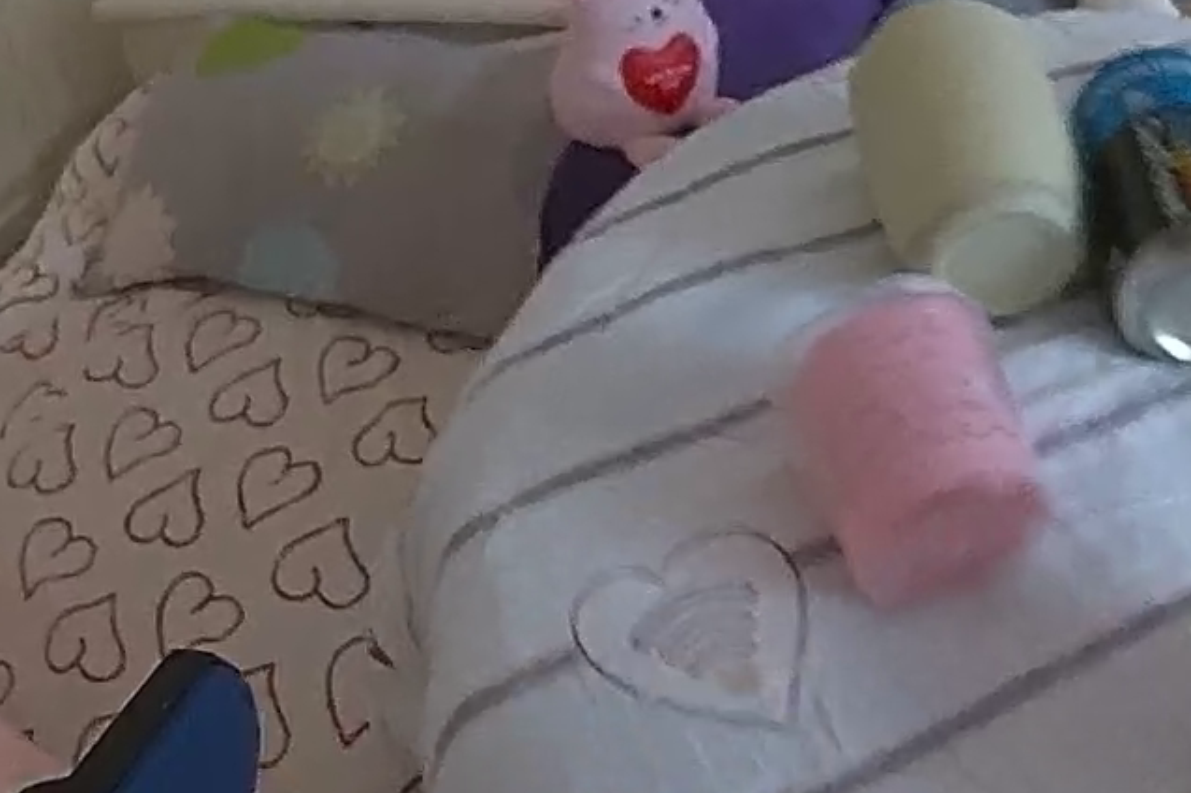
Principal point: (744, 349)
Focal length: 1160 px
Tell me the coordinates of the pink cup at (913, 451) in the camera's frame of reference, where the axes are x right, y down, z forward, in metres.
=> (0.048, 0.031, 0.289)
